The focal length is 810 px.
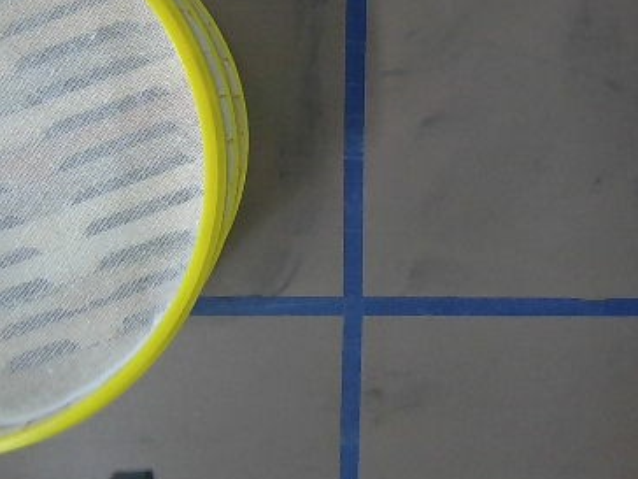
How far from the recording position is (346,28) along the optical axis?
39.2cm

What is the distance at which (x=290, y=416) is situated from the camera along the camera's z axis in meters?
0.43

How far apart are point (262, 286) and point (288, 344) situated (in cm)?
3.3

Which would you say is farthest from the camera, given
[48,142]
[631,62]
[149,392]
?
[149,392]

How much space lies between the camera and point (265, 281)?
0.42 meters

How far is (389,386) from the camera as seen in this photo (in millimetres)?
429

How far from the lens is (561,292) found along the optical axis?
1.372 feet

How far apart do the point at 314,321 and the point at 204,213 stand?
148mm

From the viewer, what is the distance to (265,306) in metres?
0.42

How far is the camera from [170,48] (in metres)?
0.31

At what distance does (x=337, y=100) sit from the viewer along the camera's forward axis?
399mm

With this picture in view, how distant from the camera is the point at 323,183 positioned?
0.41 metres

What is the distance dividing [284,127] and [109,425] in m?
0.18

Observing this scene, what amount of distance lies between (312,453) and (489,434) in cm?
9.4

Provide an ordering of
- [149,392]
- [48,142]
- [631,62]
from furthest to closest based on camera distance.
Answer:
[149,392], [631,62], [48,142]

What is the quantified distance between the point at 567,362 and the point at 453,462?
0.08 meters

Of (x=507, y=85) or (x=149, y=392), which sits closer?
(x=507, y=85)

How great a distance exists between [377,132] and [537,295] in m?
0.12

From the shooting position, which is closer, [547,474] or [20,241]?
[20,241]

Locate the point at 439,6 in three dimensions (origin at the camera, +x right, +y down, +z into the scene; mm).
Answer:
(59, -115, 390)

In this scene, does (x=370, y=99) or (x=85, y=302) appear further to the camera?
(x=370, y=99)

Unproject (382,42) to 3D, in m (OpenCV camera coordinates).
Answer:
(0.032, -0.097, 0.393)

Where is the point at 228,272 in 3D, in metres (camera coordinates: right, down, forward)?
(-0.046, 0.017, 0.417)
